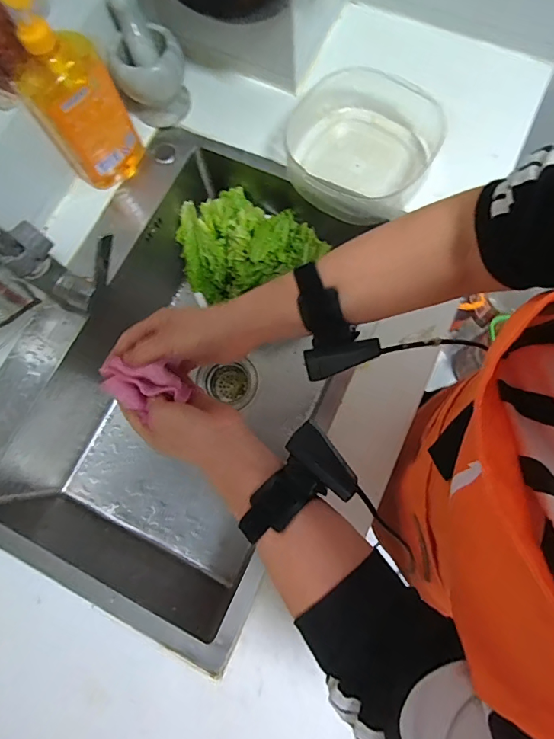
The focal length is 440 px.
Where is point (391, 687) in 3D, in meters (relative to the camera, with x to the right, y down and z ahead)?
(0.071, 0.197, 0.284)

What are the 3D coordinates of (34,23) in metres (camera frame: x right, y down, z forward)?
(-0.263, -0.376, 0.456)

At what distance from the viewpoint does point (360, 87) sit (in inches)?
25.16

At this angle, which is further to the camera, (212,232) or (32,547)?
(212,232)

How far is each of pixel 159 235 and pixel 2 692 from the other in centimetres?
65.7

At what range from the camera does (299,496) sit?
36.8cm

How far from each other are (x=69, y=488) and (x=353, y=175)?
68.9 cm

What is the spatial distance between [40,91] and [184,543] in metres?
0.662

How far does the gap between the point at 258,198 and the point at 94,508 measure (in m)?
0.597

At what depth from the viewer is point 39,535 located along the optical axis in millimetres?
576

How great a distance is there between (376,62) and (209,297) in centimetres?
51.2

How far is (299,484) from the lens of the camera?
374 mm

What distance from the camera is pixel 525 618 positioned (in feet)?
0.700

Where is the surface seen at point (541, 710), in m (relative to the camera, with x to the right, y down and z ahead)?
(0.108, 0.139, 0.186)

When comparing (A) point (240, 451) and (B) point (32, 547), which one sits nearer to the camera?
(A) point (240, 451)

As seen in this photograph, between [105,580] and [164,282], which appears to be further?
[164,282]

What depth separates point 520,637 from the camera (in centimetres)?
21.3

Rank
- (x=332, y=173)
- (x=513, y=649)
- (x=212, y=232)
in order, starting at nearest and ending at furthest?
(x=513, y=649)
(x=332, y=173)
(x=212, y=232)

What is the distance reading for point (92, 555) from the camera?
23.62 inches

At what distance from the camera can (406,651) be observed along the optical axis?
1.001ft

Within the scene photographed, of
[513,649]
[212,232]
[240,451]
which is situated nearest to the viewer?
[513,649]

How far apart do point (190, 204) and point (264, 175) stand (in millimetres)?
134

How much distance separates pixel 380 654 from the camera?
0.980 ft
